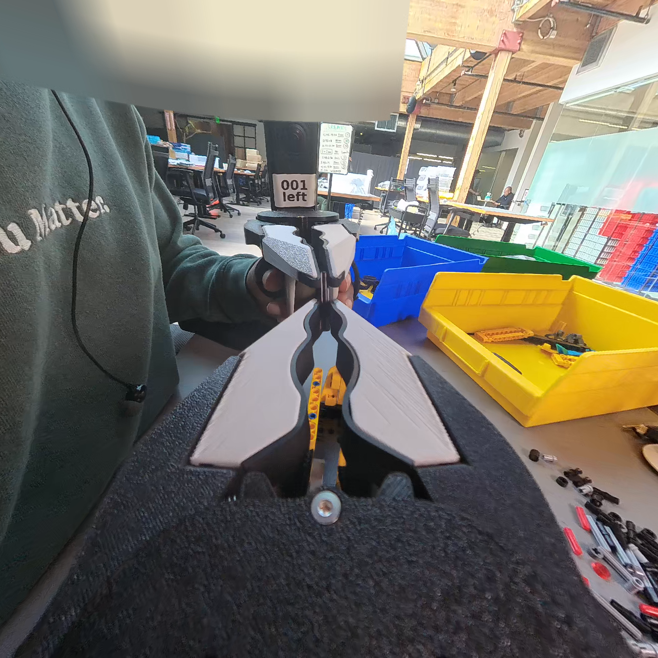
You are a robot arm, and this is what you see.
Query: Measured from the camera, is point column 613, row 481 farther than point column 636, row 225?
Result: Nope.
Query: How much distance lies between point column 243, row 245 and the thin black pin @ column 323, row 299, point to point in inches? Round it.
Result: 143
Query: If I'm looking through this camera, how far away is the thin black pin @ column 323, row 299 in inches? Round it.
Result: 5
